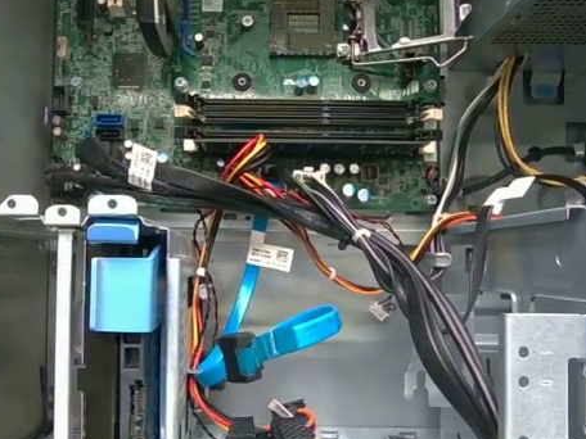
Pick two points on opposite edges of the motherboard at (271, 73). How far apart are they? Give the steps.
True size ≈ 24.2 cm
Edge pixels: (55, 73), (440, 73)
Size in pixels = 440 - 55 = 385 px
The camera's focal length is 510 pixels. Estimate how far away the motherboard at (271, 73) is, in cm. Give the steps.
Distance from the camera = focal length × true size / size in pixels = 510 × 24.2 / 385 = 32.1 cm
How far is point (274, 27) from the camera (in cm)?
32.0
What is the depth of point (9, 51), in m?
0.261
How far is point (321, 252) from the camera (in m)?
0.330
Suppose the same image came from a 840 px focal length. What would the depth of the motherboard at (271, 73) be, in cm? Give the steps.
Distance from the camera = focal length × true size / size in pixels = 840 × 24.2 / 385 = 52.8 cm
